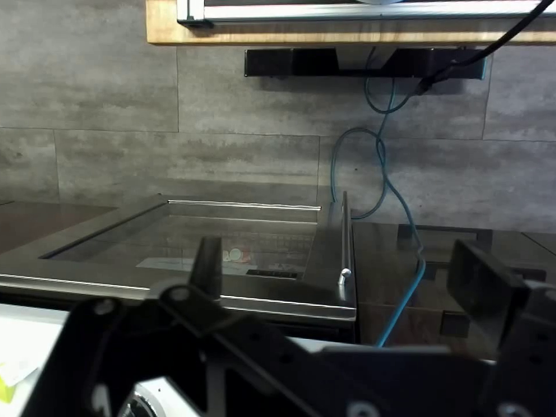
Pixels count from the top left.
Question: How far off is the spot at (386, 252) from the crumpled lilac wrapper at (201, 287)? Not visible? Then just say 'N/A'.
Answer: N/A

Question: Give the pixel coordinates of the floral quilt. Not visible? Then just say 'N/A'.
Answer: N/A

